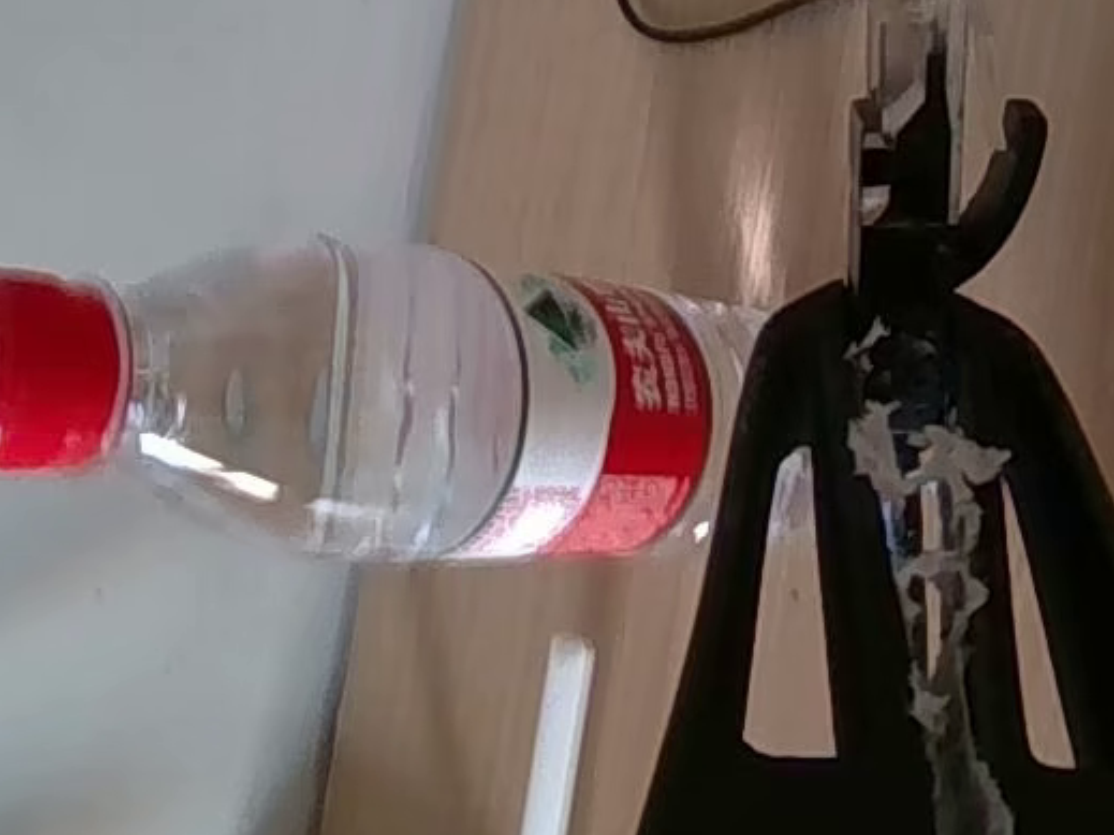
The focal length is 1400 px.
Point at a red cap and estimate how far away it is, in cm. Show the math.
Position in the image: (22, 346)
Endpoints: (24, 271), (24, 469)
Apparent span = 469 - 271 = 198 px
Actual span: about 3.2 cm
Distance = focal length * actual span / apparent span = 1400 * 3.2 / 198 = 22.6 cm
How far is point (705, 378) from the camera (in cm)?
33.1
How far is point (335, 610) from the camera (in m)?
0.509
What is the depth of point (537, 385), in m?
0.289
